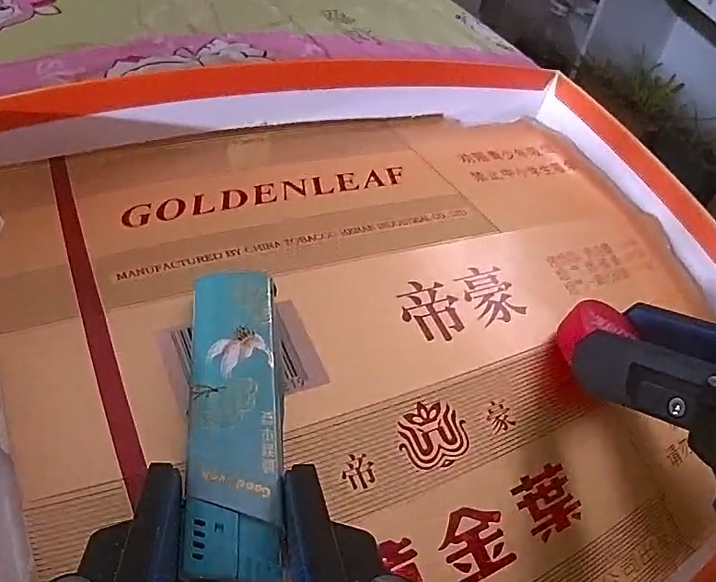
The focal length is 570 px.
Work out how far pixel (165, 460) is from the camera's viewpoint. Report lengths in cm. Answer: 12.4 centimetres
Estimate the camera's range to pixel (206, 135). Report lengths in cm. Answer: 21.8 centimetres
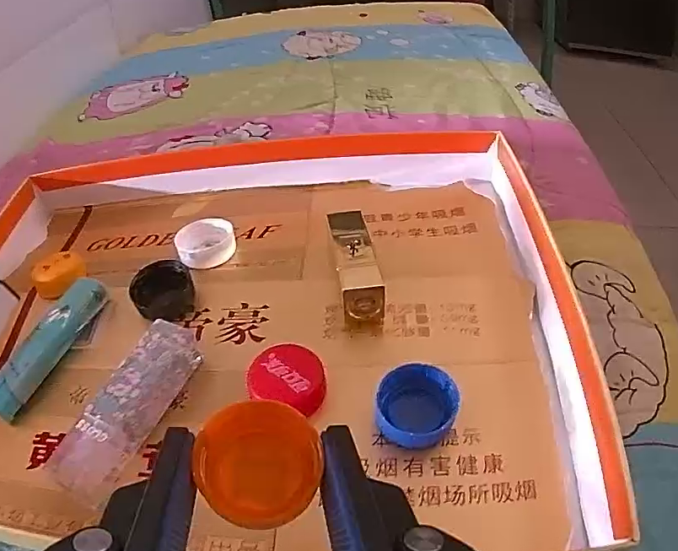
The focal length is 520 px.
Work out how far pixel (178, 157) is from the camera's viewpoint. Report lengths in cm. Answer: 29.1 centimetres
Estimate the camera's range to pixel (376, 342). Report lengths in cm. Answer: 21.3 centimetres
